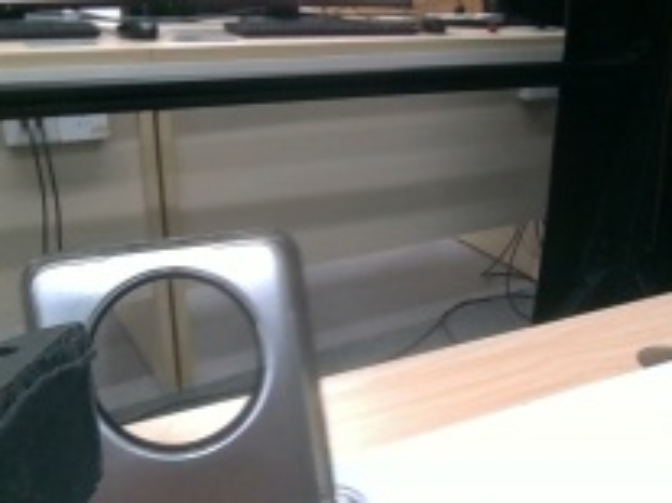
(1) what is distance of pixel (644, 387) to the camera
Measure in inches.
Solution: About 16.3 in.
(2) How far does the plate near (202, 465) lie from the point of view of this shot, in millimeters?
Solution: About 199 mm.
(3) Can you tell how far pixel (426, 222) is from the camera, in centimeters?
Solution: About 183.2 cm.
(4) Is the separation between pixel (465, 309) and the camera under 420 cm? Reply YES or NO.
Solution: YES.
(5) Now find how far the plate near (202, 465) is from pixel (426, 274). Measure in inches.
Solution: About 81.0 in.
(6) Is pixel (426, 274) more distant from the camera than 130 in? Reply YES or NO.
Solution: NO.
